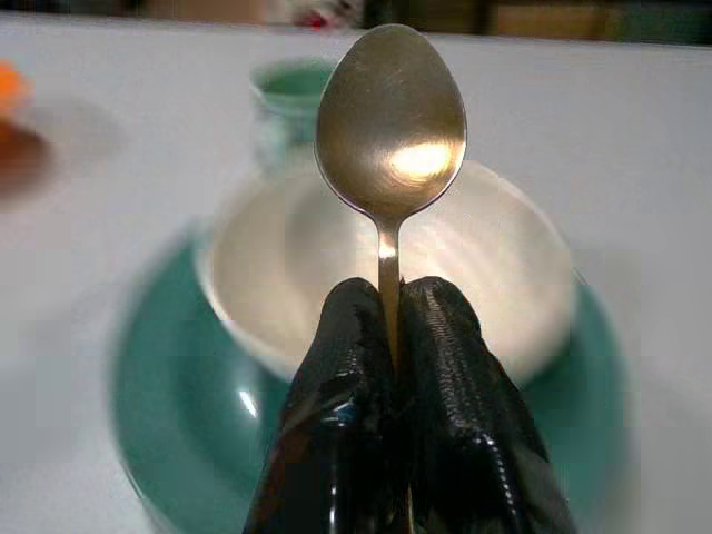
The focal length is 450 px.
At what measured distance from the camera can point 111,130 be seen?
16.58 inches

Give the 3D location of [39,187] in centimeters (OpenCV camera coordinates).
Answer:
(-24.8, -6.0, 35.4)

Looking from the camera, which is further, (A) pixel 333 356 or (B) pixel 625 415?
(B) pixel 625 415

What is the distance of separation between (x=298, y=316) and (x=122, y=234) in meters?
0.16

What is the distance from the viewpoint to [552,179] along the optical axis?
36.3 centimetres

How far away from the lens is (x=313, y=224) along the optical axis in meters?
0.24

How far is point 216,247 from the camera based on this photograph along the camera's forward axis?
20.3 cm

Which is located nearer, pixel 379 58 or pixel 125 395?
pixel 379 58

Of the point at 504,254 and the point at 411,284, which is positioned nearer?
the point at 411,284

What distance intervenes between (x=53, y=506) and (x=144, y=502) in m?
0.05

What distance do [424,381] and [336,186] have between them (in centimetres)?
6.6

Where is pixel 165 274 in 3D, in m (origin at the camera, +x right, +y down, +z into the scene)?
(-0.098, 0.006, 0.234)

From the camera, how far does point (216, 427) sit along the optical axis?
0.647 feet

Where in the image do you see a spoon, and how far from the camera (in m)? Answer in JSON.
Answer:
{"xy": [389, 124], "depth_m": 0.122}

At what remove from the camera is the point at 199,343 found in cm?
22.3

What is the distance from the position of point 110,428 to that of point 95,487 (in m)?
0.03

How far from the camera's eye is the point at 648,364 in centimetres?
22.0

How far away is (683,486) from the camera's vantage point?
183 millimetres
